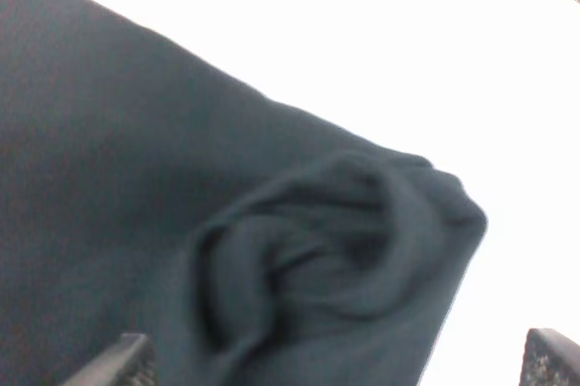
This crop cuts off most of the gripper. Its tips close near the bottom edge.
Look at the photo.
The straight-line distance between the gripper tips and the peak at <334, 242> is 18.7 cm.
